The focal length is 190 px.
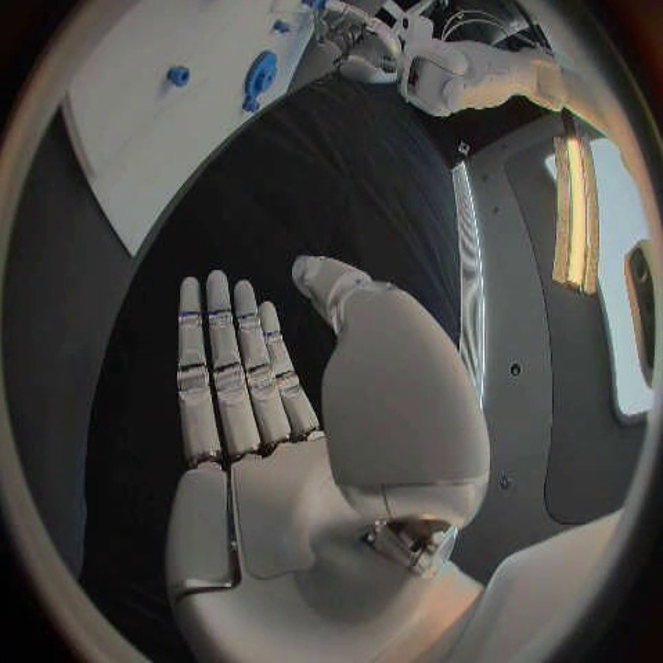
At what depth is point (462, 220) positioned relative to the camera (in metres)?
1.854

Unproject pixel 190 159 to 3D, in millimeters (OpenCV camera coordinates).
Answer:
(-168, -166, 145)

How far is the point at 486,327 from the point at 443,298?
1.976ft

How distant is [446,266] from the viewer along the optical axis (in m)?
1.509

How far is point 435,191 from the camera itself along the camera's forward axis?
149.0cm

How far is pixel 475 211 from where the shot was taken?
67.44 inches

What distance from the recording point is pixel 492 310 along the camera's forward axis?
1.449 metres

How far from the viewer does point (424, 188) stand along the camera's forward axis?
51.85 inches

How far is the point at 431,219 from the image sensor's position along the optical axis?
1353 mm

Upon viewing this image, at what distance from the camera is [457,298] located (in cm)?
168.9

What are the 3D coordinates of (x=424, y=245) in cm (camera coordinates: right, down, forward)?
(69.6, -51.1, 122.9)

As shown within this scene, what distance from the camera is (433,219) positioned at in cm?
139.1

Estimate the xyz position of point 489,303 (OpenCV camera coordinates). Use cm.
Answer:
(161.0, -22.2, 148.4)
